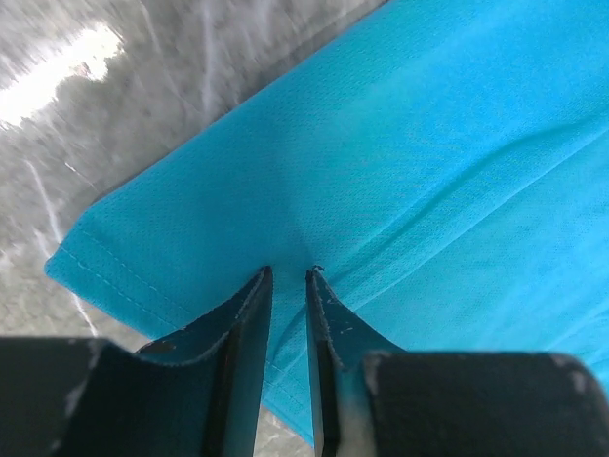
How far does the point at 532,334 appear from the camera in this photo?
0.737 ft

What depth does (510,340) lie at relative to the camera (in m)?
0.22

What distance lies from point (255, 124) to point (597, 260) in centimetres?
20.6

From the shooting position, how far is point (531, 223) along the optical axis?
0.18 meters

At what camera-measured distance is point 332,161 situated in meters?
0.14

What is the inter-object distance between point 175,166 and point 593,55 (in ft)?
0.52

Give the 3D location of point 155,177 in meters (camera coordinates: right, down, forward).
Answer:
(-0.047, -0.016, 0.120)

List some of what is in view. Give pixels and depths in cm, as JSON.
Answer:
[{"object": "flat teal cloth", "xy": [411, 142], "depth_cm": 14.1}]

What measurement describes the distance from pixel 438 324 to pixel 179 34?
17.2cm

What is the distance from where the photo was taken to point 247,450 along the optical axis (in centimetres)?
9.2

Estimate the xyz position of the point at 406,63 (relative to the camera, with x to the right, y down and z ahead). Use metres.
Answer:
(0.034, -0.054, 0.126)

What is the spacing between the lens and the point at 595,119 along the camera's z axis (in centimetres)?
16.1

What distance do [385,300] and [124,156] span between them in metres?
0.12

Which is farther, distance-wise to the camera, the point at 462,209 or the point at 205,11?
the point at 462,209

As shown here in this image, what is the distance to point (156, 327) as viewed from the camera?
0.471 feet

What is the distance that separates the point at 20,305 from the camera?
0.420 ft

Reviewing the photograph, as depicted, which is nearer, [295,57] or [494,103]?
[295,57]

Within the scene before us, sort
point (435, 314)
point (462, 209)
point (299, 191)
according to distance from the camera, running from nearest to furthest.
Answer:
point (299, 191), point (462, 209), point (435, 314)
